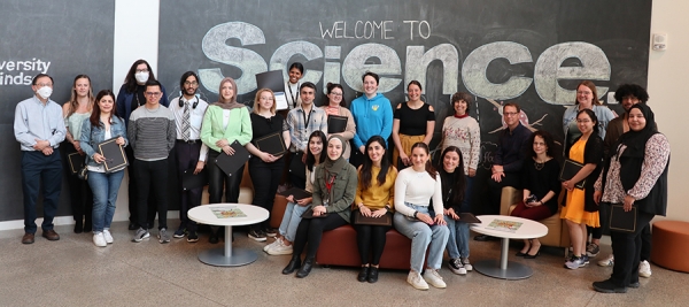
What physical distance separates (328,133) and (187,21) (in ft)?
7.48

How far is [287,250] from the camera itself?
570cm

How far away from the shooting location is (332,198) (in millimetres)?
5246

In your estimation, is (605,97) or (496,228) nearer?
(496,228)

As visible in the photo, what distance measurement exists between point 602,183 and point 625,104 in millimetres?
1020

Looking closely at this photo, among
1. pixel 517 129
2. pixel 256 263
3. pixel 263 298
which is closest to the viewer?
pixel 263 298

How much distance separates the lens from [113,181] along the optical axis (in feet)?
19.4

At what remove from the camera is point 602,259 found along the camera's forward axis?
19.3 feet

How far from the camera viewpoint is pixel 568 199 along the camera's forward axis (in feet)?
18.5

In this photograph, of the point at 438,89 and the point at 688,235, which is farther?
the point at 438,89

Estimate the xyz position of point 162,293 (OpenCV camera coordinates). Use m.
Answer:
(-1.39, 1.07, 4.52)

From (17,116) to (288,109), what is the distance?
2.75 meters

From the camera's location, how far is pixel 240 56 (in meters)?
7.20

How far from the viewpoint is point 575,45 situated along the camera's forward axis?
6.68m

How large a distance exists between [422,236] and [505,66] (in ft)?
9.65

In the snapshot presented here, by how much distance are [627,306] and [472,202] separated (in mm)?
2668

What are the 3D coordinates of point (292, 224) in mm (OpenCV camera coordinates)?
(-489, 666, 5527)

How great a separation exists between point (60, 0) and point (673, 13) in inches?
254

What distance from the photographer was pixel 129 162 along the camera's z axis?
6.36 meters

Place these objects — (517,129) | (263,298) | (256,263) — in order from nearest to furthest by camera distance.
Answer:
(263,298)
(256,263)
(517,129)

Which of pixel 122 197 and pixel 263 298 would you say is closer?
pixel 263 298

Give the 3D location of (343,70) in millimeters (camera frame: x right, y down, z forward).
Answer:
(-7, -1014, 7250)

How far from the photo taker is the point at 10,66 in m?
6.14
